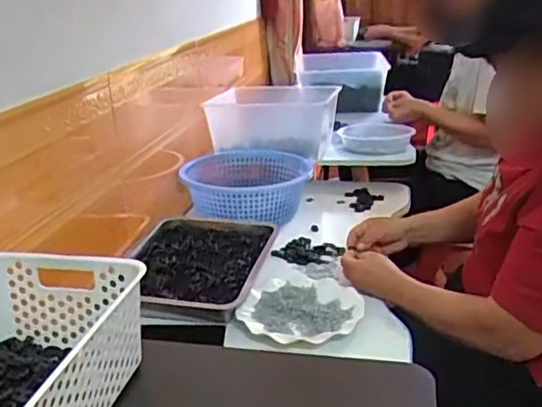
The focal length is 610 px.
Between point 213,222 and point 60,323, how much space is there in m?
0.57

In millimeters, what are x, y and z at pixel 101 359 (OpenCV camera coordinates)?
(-161, 149, 578)

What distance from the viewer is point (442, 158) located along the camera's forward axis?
1852mm

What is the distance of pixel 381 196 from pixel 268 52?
39.27 inches

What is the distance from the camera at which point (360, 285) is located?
0.98 metres

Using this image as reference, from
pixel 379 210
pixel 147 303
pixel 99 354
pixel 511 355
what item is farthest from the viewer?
pixel 379 210

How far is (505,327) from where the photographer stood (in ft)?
2.60

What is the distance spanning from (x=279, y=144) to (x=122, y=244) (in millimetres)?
654

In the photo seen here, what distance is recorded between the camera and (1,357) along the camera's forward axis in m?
0.65

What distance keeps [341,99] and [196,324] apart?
1171mm

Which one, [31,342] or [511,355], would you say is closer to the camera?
[31,342]

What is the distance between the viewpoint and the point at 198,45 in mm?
1460

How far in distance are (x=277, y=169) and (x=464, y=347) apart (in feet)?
2.47

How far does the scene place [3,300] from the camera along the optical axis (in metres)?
0.70

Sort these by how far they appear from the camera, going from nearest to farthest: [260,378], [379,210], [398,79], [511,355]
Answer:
[260,378], [511,355], [379,210], [398,79]

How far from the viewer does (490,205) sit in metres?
0.93

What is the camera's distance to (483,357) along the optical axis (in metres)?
0.82

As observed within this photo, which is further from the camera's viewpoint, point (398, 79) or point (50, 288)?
point (398, 79)

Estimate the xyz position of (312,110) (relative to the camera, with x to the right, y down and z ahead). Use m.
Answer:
(0.102, -0.231, 1.524)

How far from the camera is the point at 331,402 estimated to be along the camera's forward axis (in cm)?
65.5

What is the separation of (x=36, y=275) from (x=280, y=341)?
1.151ft

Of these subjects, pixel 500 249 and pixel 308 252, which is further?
pixel 308 252

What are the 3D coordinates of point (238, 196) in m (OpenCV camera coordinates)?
(-0.065, -0.014, 1.219)
